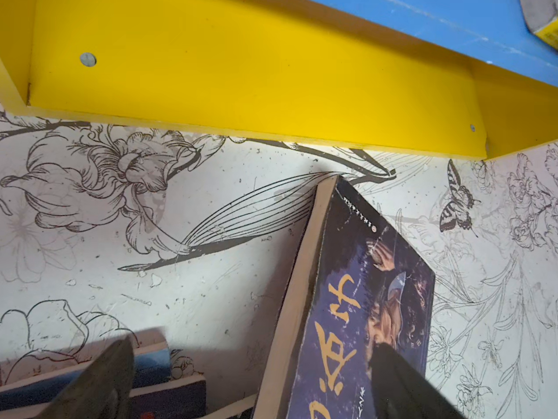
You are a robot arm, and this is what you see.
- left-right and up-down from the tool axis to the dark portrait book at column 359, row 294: Right 0.083 m, then down 0.076 m.
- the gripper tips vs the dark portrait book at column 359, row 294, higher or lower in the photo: Lower.
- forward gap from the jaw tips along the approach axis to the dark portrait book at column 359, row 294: 0.103 m.
